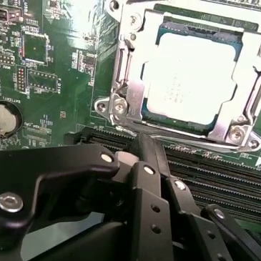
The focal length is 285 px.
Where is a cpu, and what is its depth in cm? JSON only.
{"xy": [189, 74], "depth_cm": 14.9}
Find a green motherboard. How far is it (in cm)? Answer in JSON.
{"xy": [51, 68], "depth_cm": 17.2}
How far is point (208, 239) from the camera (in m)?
0.09
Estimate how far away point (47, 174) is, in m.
0.09
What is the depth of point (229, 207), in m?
0.19
